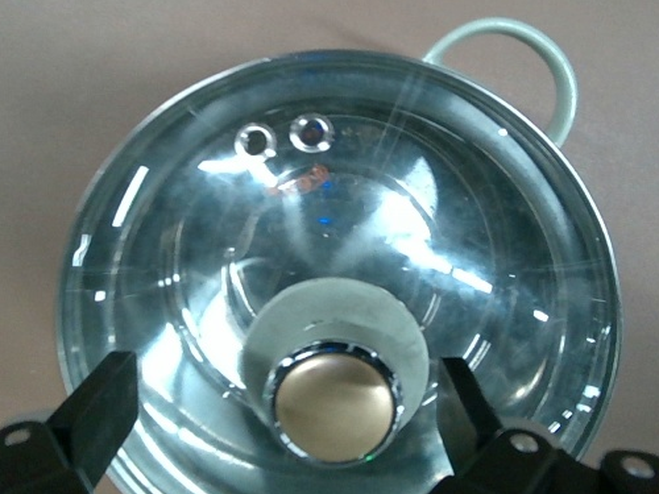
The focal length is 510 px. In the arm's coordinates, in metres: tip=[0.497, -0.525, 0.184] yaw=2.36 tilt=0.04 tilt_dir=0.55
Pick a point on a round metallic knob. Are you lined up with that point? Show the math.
Round metallic knob: pixel (335, 398)
Spot straight below the gripper: (288, 383)
Offset right in the picture ≈ 0.016 m
Offset up in the picture ≈ -0.001 m
Picture right, in the arm's axes = (cos(yaw), sin(yaw)) = (cos(2.36), sin(2.36)) = (-0.710, 0.704)
Picture up, in the arm's axes = (-sin(yaw), cos(yaw)) = (-0.704, -0.710)
Move = offset right × picture right + offset up × picture up = 0.016 × (-0.710, 0.704) + (-0.001) × (-0.704, -0.710) = (-0.011, 0.012) m
Goal = tip + move = (0.497, -0.525) + (-0.011, 0.012) = (0.486, -0.513) m
Distance to move = √((-0.011)² + 0.012²) = 0.016 m
Lined up (within 0.02 m)? 0.016 < 0.02, so yes
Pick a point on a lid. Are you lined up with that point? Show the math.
Lid: pixel (505, 237)
Spot straight below the gripper: (288, 383)
Offset right in the picture ≈ 0.091 m
Offset up in the picture ≈ 0.033 m
Picture right, in the arm's axes = (cos(yaw), sin(yaw)) = (cos(2.36), sin(2.36)) = (-0.710, 0.704)
Picture up, in the arm's axes = (-sin(yaw), cos(yaw)) = (-0.704, -0.710)
Move = offset right × picture right + offset up × picture up = 0.091 × (-0.710, 0.704) + 0.033 × (-0.704, -0.710) = (-0.088, 0.041) m
Goal = tip + move = (0.497, -0.525) + (-0.088, 0.041) = (0.409, -0.484) m
Distance to move = √((-0.088)² + 0.041²) = 0.097 m
Lined up (within 0.02 m)? 0.097 ≥ 0.02, so no
